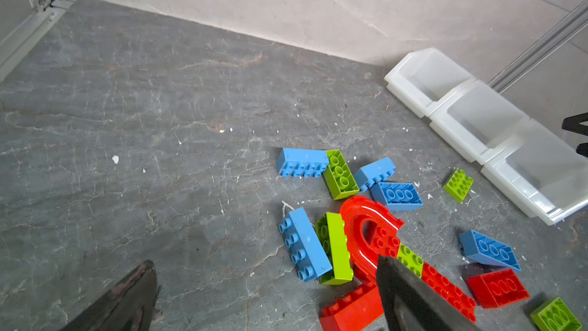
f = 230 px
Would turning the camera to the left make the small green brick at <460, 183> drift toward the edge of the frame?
yes
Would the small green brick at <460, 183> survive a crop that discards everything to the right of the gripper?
no
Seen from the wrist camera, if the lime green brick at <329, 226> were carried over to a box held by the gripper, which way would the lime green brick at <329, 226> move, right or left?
left
